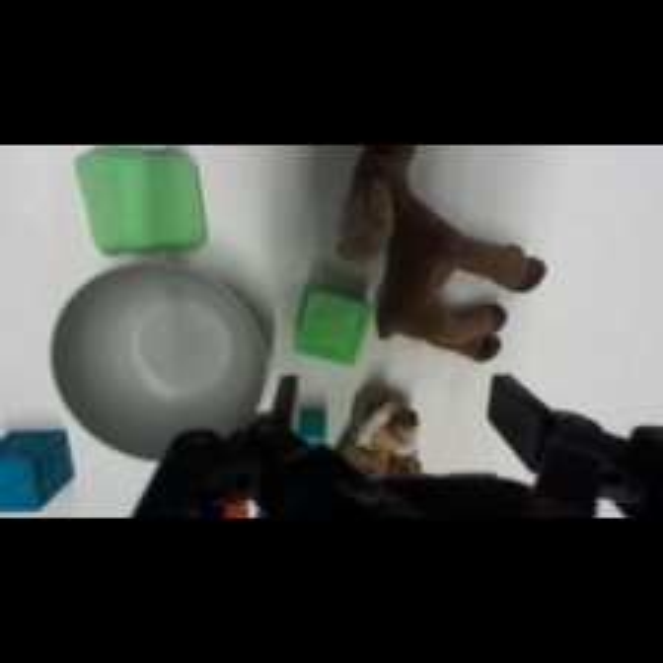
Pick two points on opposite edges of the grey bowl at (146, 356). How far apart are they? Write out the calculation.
True span ≈ 16.7 cm
Opposite edges: (63, 392), (251, 322)
Apparent span = sqrt((251 - 63)^2 + (392 - 322)^2) = 201 px
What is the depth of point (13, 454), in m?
0.330
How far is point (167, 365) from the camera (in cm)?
35.1
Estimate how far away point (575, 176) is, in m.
0.328
